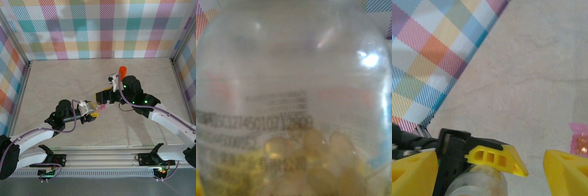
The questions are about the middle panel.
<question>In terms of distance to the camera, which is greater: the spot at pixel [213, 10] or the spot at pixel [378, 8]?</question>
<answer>The spot at pixel [213, 10]</answer>
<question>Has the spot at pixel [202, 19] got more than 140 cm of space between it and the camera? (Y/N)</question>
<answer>N</answer>
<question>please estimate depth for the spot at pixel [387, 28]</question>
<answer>Approximately 58.1 cm</answer>
